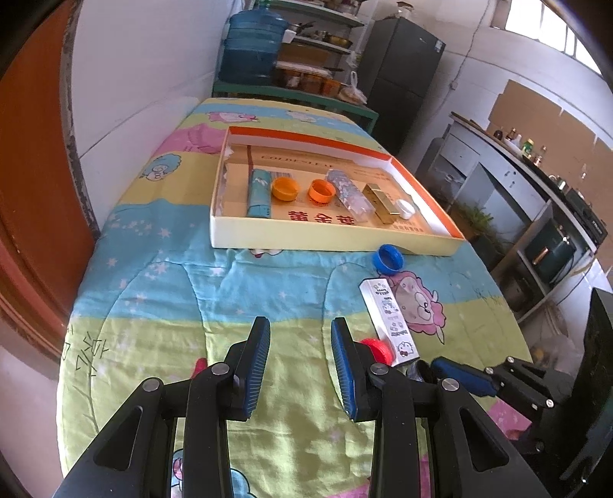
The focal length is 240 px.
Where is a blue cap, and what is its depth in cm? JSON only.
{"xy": [388, 260], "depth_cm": 22.6}
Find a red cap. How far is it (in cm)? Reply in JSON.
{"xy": [382, 351], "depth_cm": 15.3}
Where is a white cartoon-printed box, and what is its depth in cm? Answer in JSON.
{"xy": [384, 310], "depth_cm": 17.8}
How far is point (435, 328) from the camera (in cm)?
19.0
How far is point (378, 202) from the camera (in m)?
0.280
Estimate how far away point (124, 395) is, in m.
0.094
